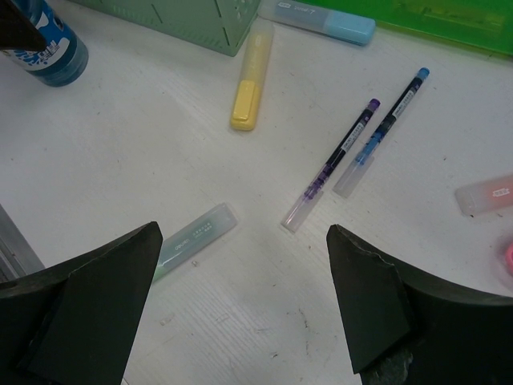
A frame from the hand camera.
Query: With the picture turned half a revolution, where would the light-blue highlighter located at 342,26 lie relative to the gripper, left or right?
A) right
B) left
Result: B)
Query: To get the light-blue highlighter located at 342,26 out of the picture by the shortest sideways route, do I slide it left or right?
A) right
B) left
Result: A)
Query: From this camera angle, which side of the yellow highlighter located at 246,104 should you search to find the blue pen located at 364,160: left or right?
A) right
B) left
Result: A)
Query: After img = np.fliplr(img), which side of the blue pen located at 364,160 is the yellow highlighter located at 246,104 on, right or left?
A) left
B) right
Result: B)
